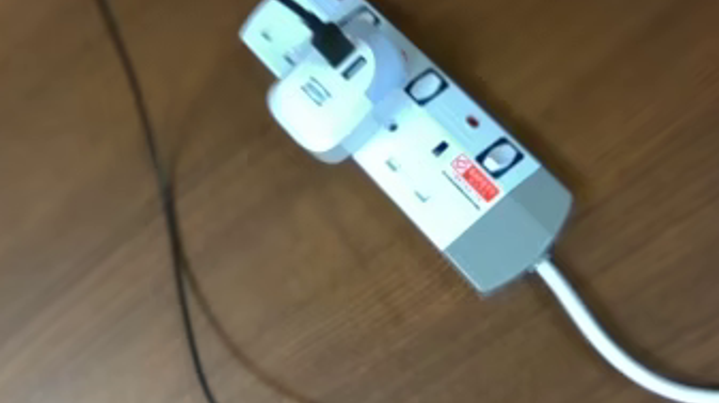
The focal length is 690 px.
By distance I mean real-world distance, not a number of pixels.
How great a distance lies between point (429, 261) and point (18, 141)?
289 mm

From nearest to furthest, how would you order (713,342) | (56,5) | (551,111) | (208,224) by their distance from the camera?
(713,342), (551,111), (208,224), (56,5)

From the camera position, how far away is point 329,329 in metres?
0.378

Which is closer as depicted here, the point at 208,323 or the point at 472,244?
the point at 472,244

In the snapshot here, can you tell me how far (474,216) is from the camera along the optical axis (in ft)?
1.137

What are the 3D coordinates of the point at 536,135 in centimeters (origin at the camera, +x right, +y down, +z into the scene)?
(9.0, -3.4, 37.2)

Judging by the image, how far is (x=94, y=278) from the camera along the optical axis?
41.7 cm

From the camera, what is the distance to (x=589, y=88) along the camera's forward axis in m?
0.370

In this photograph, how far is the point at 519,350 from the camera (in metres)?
0.354

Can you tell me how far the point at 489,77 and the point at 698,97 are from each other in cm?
9.9

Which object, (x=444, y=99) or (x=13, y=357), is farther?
(x=13, y=357)

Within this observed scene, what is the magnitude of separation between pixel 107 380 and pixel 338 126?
0.212 m

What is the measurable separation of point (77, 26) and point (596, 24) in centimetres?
32.4

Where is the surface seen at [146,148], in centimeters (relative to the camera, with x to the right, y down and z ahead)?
(-13.5, -3.4, 42.4)

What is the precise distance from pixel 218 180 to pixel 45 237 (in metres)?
0.127

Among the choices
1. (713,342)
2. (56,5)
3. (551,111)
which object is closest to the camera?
(713,342)

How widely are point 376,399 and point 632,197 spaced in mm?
163

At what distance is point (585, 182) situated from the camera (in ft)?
1.189

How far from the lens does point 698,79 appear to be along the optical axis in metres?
0.359

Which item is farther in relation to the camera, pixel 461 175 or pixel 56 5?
pixel 56 5

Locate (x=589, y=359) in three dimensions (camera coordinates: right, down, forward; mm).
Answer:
(109, 76, 347)

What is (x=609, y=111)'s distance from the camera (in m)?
0.366

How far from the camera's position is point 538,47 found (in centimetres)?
38.0
